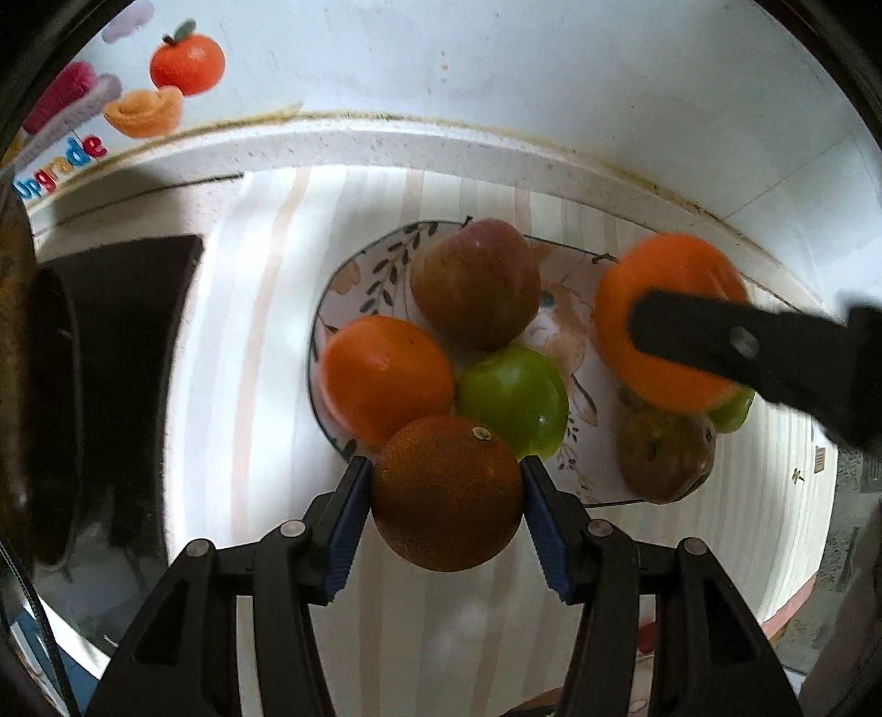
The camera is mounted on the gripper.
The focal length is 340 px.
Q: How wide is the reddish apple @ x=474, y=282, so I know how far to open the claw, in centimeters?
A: 6.5
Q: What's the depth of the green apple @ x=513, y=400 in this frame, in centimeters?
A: 14.2
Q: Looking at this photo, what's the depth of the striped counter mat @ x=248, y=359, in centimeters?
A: 18.1
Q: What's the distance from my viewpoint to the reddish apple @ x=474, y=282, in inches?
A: 5.6
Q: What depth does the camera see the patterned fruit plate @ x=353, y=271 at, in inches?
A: 6.8
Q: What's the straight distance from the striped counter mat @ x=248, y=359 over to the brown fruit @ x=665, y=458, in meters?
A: 0.244
